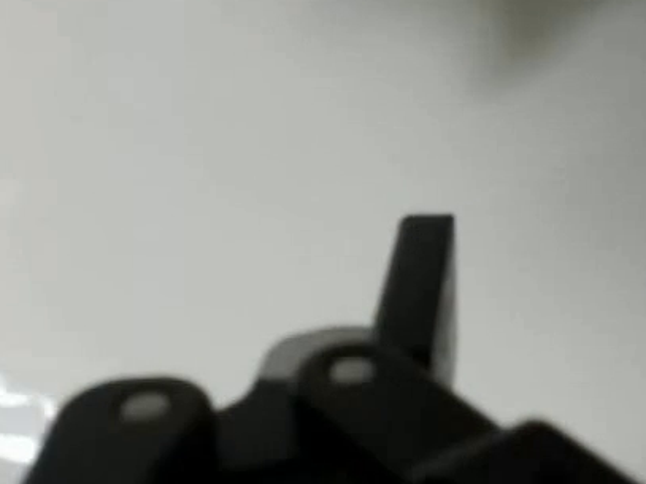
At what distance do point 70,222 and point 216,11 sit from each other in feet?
0.215

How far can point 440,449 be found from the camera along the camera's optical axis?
100 mm

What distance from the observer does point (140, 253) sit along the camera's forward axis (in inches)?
9.78

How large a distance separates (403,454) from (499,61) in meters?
0.098

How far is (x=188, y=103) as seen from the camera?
21.8cm

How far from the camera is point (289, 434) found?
0.117m

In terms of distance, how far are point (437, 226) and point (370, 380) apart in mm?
39

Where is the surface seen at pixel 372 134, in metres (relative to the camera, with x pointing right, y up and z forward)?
(0.009, 0.019, 0.208)

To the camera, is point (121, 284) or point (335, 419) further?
point (121, 284)

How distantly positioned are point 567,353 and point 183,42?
0.095 metres

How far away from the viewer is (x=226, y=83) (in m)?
0.211

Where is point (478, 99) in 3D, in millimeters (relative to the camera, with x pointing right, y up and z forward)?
(26, 24, 193)

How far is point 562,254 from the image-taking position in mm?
213

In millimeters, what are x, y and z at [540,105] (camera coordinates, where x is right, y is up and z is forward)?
(36, 22, 190)

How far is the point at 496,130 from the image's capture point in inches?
7.76

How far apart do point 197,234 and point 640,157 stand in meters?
0.093

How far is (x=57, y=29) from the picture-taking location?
0.214 meters

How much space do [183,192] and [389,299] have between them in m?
0.106

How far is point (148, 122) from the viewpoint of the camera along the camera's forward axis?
0.736ft
